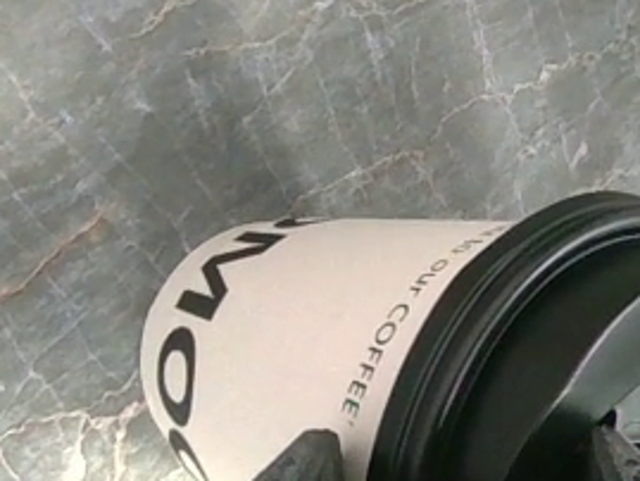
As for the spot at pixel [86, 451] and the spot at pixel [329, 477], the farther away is the spot at pixel [86, 451].
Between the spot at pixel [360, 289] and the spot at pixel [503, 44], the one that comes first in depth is the spot at pixel [360, 289].
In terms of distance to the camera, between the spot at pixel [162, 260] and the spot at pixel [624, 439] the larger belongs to the spot at pixel [162, 260].
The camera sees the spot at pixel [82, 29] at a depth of 216 mm.
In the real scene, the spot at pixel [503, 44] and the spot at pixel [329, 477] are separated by 177 mm, point to point.
